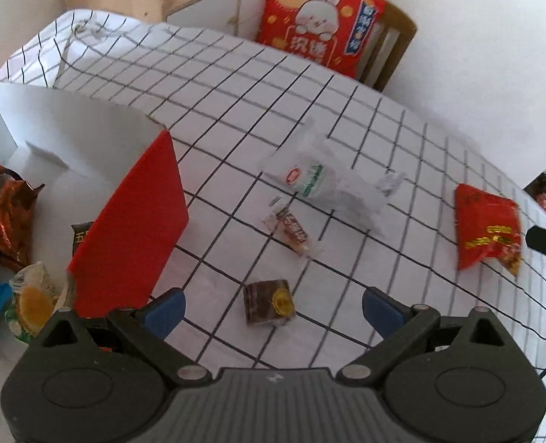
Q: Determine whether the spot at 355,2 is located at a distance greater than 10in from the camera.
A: yes
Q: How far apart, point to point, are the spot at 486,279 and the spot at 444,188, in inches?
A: I get 4.8in.
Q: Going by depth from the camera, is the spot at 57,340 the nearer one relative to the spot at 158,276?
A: yes
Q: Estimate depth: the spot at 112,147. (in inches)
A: 6.9in or so.
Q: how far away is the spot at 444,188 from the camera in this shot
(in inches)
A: That's 11.5in.
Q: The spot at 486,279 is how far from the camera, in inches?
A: Approximately 9.6in.
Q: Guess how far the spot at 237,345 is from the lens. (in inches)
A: I'd estimate 7.5in.
